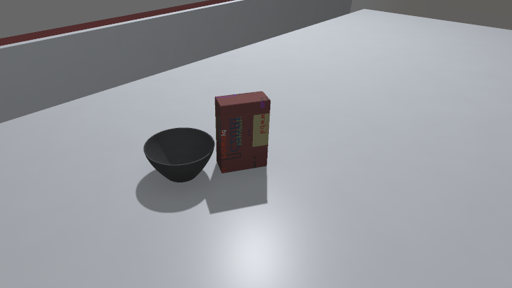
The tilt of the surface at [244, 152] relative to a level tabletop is 90 degrees.
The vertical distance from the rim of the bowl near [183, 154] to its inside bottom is 0.05 m.
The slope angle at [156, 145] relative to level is 66 degrees.
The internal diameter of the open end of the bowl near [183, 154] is 0.10 m.
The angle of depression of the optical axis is 32 degrees.
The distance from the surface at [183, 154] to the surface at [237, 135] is 0.11 m.
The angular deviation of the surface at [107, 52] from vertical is 0 degrees.
